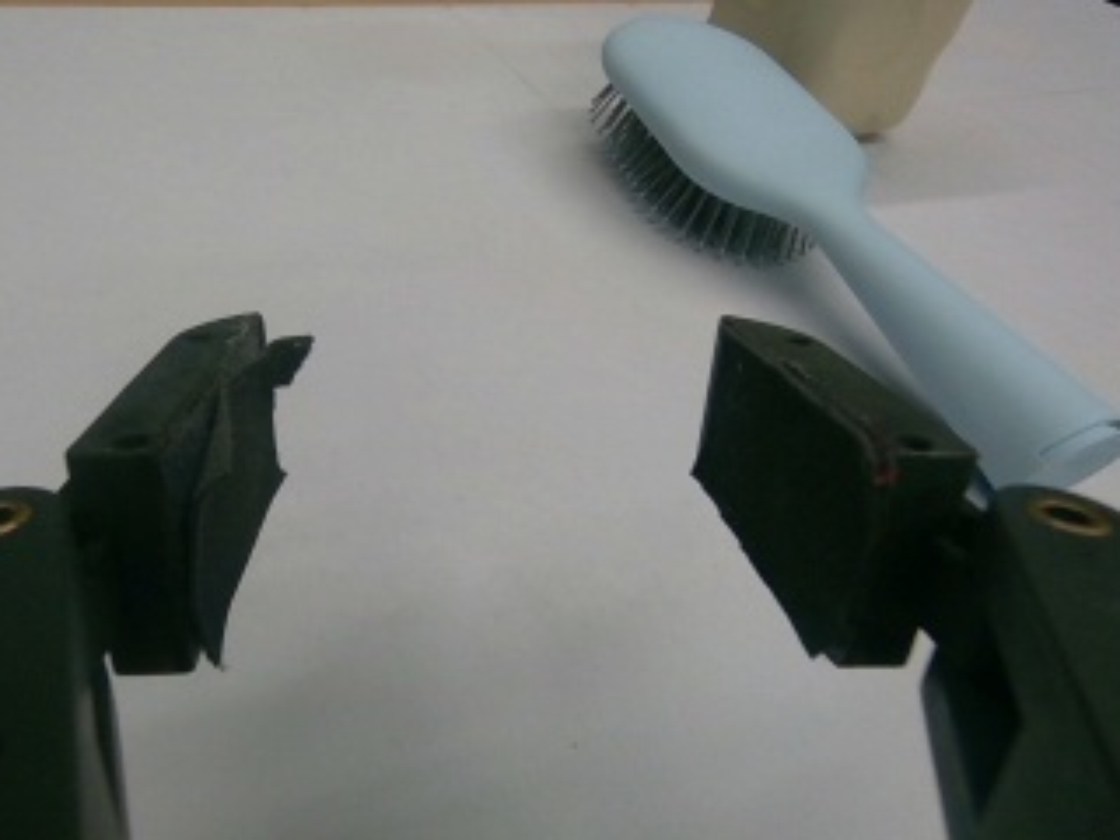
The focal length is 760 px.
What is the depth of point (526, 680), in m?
0.145
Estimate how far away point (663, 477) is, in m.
0.186
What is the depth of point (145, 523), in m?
0.074
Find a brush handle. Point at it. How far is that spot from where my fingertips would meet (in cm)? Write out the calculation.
Where the fingertips would meet: pixel (485, 387), depth ≈ 10.8 cm
Brush handle: pixel (1048, 432), depth ≈ 17.3 cm
Ahead = object depth - fingertip depth = 17.3 - 10.8 = 6.5 cm
Right of the fingertips ≈ 13.2 cm
Down from the fingertips ≈ 0.7 cm
Straight-line distance = √(ahead² + right² + down²) = √(6.5² + 13.2² + 0.7²) = 14.7 cm
